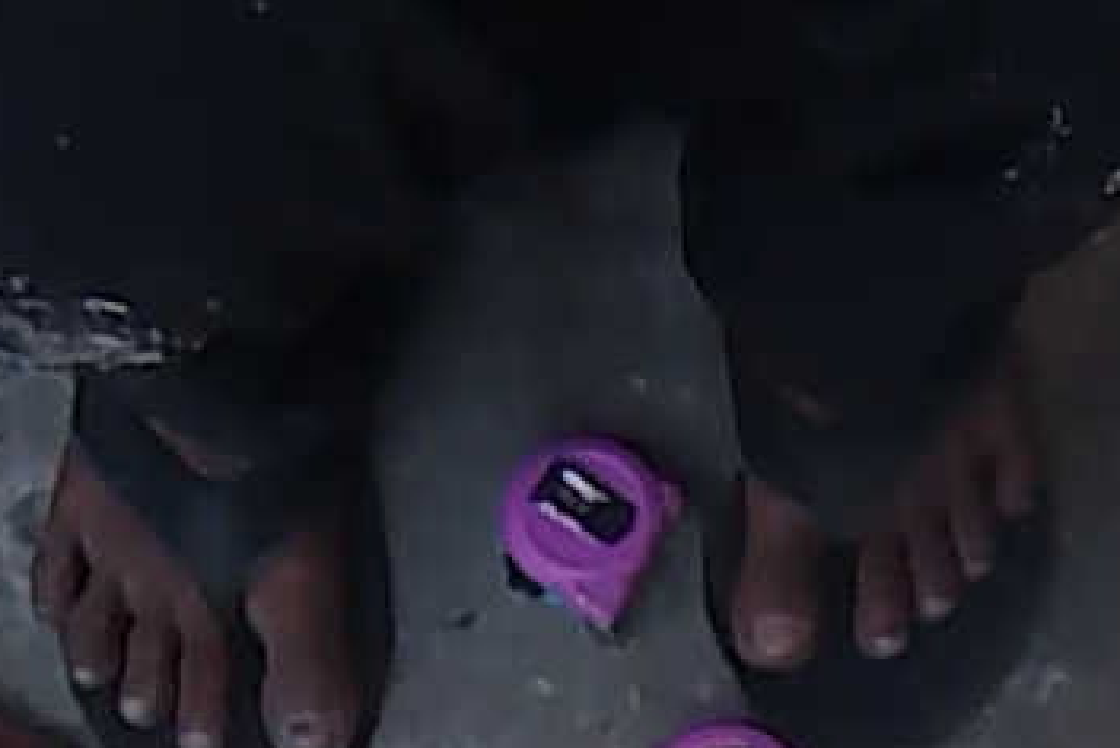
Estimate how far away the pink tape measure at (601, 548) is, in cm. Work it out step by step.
Edges: (620, 442), (534, 598)
Physical size ≈ 6.3 cm
Size in the image = √((620 - 534)² + (598 - 442)²) = 178 px
Focal length ≈ 1920 px
Distance from the camera = focal length × physical size / size in the image = 1920 × 6.3 / 178 = 68.0 cm
